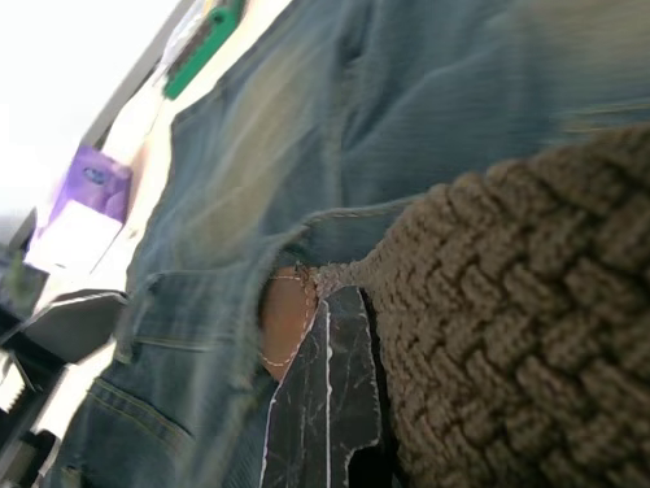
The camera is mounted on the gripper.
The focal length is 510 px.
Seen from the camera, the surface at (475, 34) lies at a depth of 17.3 cm.
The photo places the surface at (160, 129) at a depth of 59.3 cm.
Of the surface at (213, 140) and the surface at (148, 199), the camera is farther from the surface at (148, 199).
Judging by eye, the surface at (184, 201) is 38.6 cm from the camera.
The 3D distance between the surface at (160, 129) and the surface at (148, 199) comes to 13.2 cm.
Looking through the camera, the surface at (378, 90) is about 20.7 cm away.
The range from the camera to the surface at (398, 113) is 18.7 cm.
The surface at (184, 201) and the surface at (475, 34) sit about 26.8 cm from each other.
